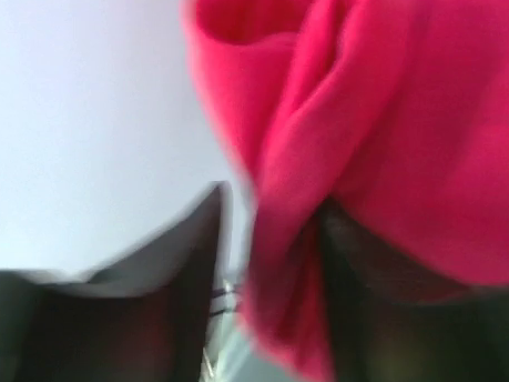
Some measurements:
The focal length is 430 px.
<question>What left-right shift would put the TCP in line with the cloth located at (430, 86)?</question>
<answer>56 mm right</answer>
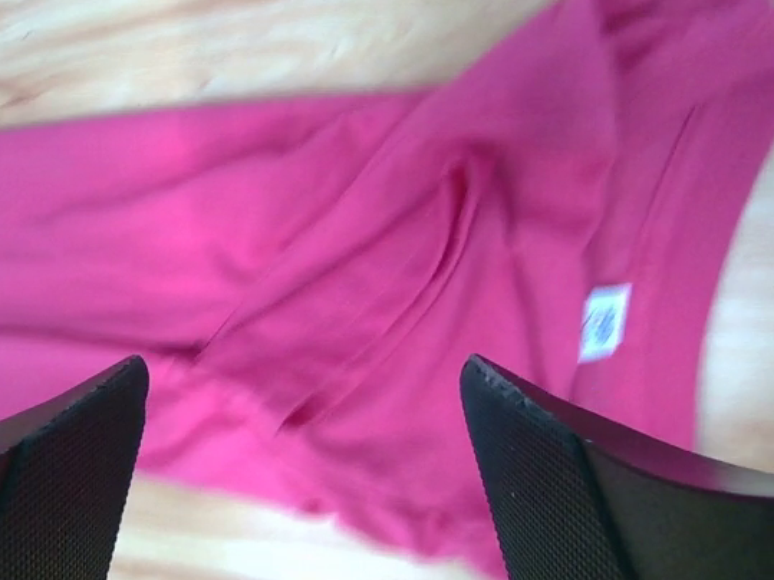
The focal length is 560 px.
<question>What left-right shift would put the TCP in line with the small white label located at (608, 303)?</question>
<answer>119 mm right</answer>
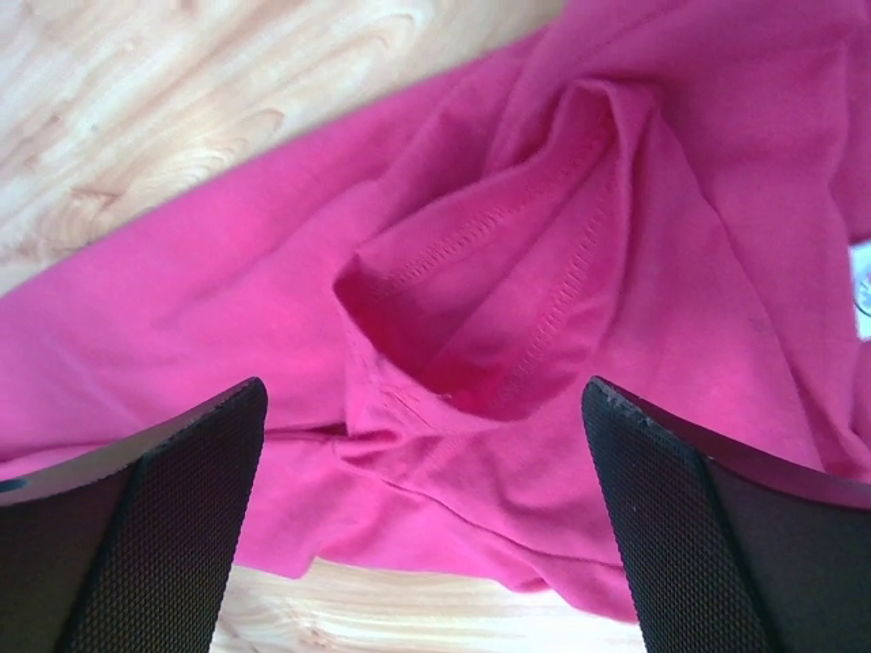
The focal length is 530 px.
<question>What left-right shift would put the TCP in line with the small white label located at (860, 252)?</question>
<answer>116 mm right</answer>
